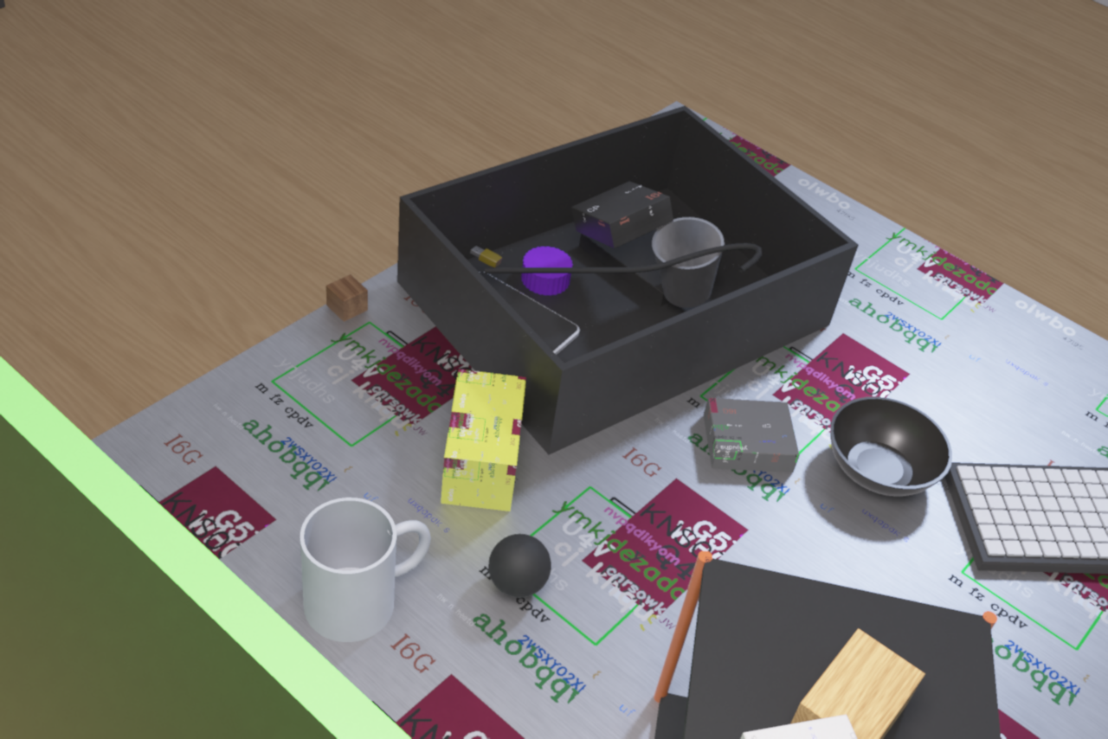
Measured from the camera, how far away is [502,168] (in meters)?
1.390

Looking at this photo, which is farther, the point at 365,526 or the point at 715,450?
the point at 715,450

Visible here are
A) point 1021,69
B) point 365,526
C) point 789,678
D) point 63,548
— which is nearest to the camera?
point 63,548

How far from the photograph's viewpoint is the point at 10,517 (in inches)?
26.12

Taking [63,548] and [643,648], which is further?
[643,648]

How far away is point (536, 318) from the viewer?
1383mm

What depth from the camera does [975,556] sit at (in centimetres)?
121.5

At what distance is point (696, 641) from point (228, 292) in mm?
2026

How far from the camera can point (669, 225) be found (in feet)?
4.527

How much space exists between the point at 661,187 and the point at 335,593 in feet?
2.512

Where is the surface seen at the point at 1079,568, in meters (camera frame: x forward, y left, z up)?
(1.217, -0.511, -0.194)

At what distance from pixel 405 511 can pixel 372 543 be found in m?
0.092

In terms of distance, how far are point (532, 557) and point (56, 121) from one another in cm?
243.7

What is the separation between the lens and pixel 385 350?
52.65 inches

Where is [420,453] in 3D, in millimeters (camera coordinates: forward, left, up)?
(1240, 133, -83)

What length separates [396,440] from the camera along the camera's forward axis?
1249mm

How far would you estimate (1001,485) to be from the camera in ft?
4.177
